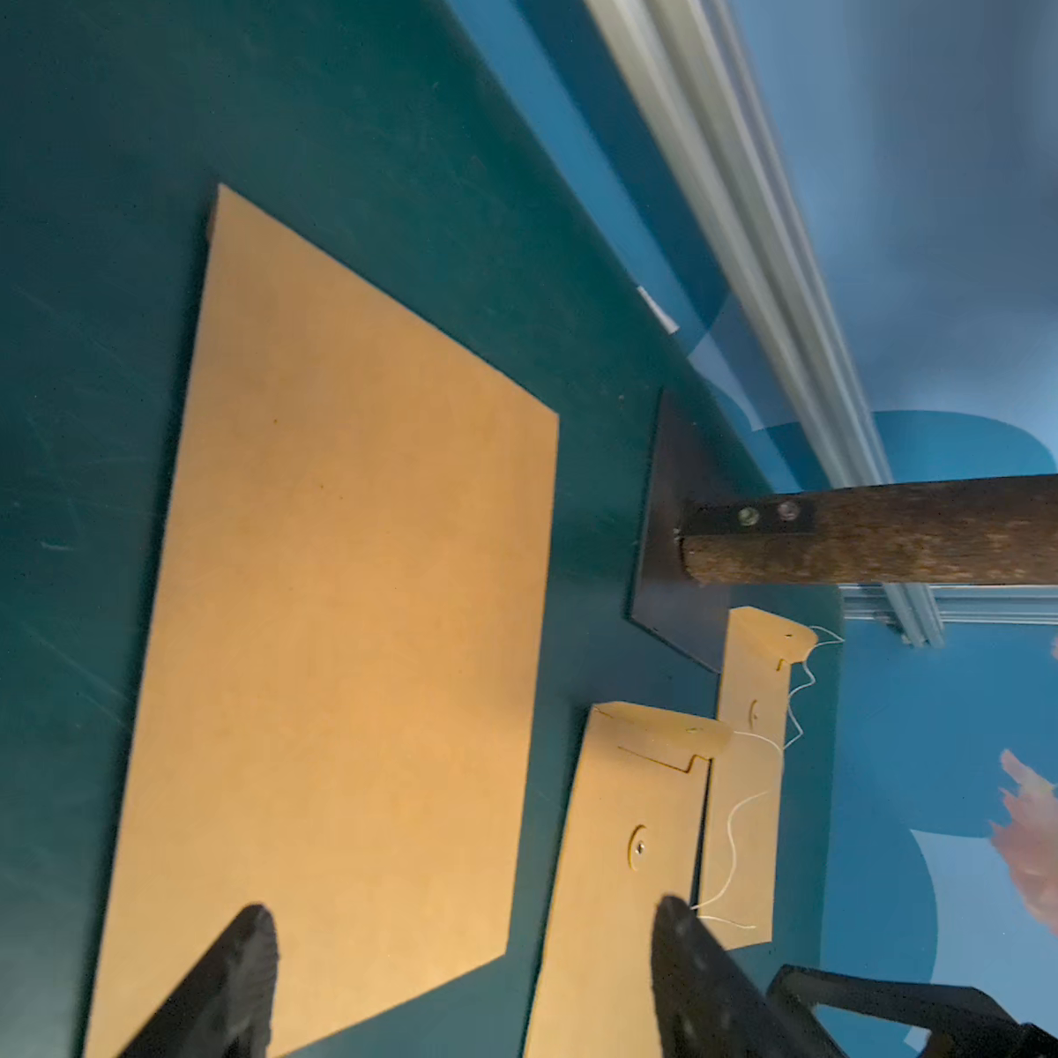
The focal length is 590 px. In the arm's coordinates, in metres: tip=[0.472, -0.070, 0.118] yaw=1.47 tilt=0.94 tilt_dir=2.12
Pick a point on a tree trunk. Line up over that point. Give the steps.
Tree trunk: pixel (990, 531)
Spot straight below the gripper: (198, 783)
Error right in the image ≈ 0.295 m
Error up in the image ≈ 0.076 m
Image right, in the arm's axes = (cos(yaw), sin(yaw)) = (cos(1.47), sin(1.47)) = (0.101, 0.995)
Image up, in the arm's axes = (-sin(yaw), cos(yaw)) = (-0.995, 0.101)
Move = error right × image right + error up × image up = 0.295 × (0.101, 0.995) + 0.076 × (-0.995, 0.101) = (-0.046, 0.301) m
New position = tip + move = (0.472, -0.070) + (-0.046, 0.301) = (0.426, 0.231) m
Distance to move = √((-0.046)² + 0.301²) = 0.304 m
Lined up already (within 0.02 m)? 0.304 ≥ 0.02, so no
